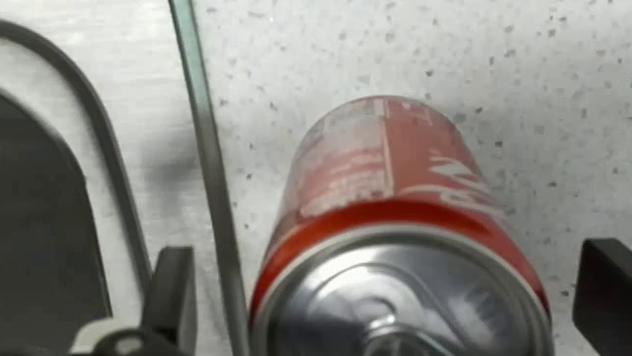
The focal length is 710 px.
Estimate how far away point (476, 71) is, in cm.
21.0
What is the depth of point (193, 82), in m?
0.222
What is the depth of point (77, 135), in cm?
23.7
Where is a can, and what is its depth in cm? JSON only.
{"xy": [398, 305], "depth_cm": 13.2}
